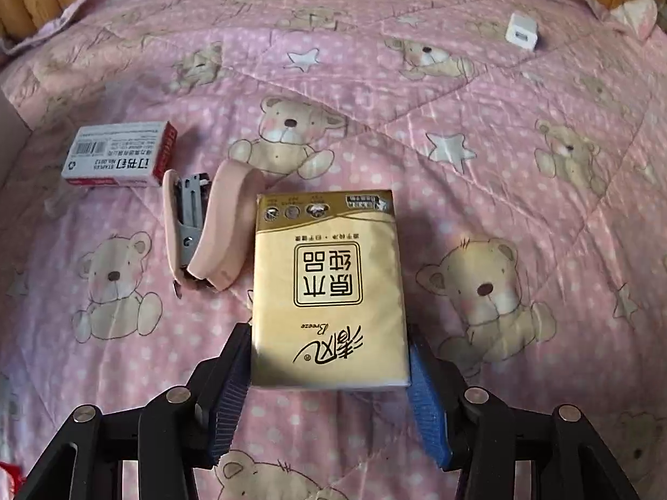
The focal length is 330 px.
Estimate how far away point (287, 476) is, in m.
0.101
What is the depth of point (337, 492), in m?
0.098
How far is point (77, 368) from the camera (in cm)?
12.2
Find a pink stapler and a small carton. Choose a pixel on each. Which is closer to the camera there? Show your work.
Pink stapler: at (209, 217), depth ≈ 13.1 cm
Small carton: at (329, 312), depth ≈ 10.7 cm
Depths: 10.7 < 13.1
Answer: small carton
